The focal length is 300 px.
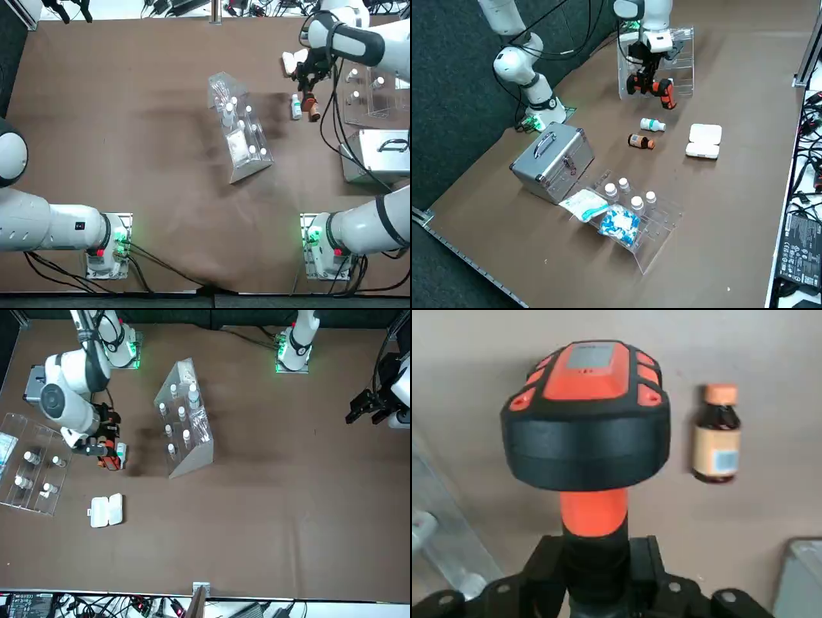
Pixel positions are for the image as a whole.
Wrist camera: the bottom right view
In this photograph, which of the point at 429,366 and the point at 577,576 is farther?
the point at 429,366

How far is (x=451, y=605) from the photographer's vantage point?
3.60 inches

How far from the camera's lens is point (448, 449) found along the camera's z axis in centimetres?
33.2

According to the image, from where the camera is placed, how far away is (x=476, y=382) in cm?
30.3

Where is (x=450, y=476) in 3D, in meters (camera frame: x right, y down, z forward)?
(-0.194, 0.015, 0.346)

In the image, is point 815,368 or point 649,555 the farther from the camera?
point 815,368

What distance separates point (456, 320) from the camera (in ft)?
0.92

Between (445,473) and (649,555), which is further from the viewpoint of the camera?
(445,473)

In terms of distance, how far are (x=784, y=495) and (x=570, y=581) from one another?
33.0cm

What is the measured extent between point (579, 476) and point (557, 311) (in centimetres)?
24.7

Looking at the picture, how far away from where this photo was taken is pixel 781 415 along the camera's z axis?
0.32 meters

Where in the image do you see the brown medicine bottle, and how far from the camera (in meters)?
(715, 434), 0.290 meters

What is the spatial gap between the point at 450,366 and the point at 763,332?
0.32 metres

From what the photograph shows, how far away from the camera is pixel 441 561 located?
1.293 ft

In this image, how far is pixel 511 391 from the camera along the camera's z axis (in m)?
0.31

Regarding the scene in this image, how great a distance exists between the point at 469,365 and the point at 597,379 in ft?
0.82

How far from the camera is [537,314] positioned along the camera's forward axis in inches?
10.96

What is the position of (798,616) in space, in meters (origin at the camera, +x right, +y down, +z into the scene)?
(0.227, 0.191, 0.372)
